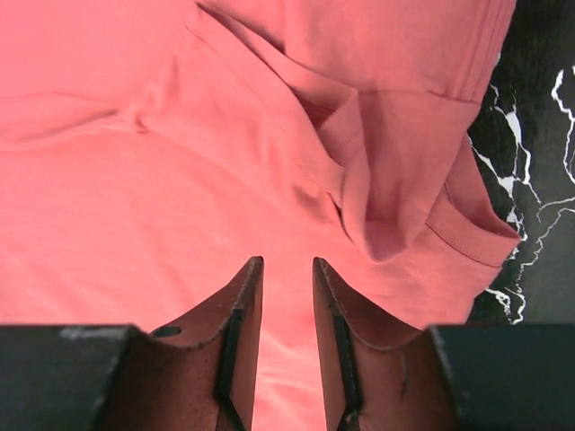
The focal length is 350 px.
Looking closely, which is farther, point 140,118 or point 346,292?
point 140,118

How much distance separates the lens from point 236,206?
24.9 cm

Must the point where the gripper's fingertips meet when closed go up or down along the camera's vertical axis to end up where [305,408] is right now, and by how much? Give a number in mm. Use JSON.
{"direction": "down", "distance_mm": 135}

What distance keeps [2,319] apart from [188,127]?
346 mm

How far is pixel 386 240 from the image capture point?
0.201m

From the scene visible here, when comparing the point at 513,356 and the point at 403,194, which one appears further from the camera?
the point at 403,194

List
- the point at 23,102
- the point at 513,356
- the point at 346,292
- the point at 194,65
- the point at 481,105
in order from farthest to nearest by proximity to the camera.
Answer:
the point at 23,102, the point at 194,65, the point at 481,105, the point at 346,292, the point at 513,356

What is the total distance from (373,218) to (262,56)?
11.4 cm

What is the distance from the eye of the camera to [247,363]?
0.315 feet

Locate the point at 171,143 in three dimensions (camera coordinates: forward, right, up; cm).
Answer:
(24.9, -8.5, 5.4)

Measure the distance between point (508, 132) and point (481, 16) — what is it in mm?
61

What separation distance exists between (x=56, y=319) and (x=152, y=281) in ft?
0.474

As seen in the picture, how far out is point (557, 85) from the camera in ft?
0.575

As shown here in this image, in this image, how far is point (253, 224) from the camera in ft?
0.819

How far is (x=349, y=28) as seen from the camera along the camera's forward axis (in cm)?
18.7

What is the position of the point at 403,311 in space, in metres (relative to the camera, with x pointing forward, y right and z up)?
(0.225, 0.072, -0.059)

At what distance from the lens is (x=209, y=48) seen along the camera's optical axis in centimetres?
21.2

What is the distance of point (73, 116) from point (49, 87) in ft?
0.093

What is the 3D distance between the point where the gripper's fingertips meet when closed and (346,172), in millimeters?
67

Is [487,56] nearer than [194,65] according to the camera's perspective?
Yes

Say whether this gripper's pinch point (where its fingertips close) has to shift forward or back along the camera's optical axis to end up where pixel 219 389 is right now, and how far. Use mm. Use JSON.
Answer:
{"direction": "back", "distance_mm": 88}

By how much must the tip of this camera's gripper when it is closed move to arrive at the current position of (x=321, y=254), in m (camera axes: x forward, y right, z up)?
(0.090, 0.022, -0.004)

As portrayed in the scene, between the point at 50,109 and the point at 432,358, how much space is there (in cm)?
32.9

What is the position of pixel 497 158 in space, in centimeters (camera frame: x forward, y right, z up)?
(19.3, 11.4, 3.4)

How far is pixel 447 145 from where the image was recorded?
0.181 metres

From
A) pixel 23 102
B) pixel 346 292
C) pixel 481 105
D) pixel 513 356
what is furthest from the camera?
pixel 23 102

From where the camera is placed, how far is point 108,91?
0.252 meters
